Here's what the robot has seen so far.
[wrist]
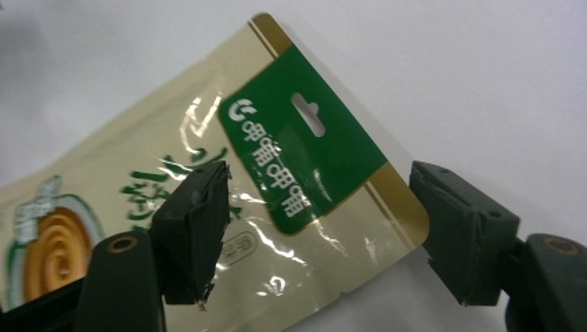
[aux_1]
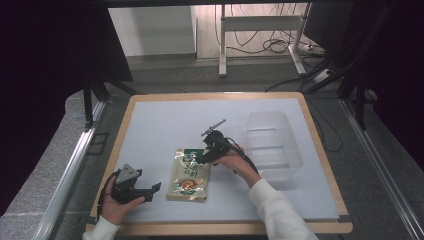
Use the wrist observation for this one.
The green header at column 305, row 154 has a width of 4.7 cm.
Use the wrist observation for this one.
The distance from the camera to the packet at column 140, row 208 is 12.6 cm.
